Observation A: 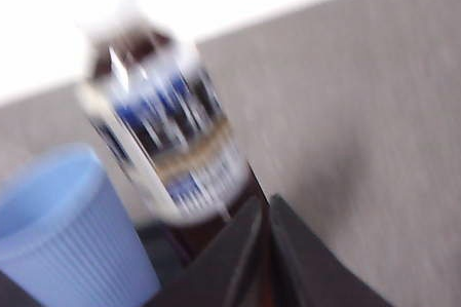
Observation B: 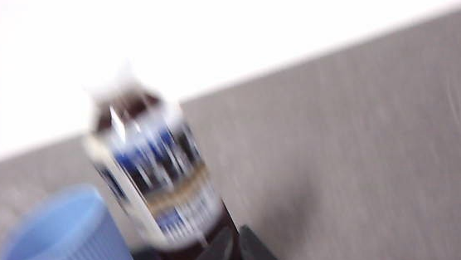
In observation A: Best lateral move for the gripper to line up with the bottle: left.
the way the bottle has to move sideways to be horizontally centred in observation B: right.
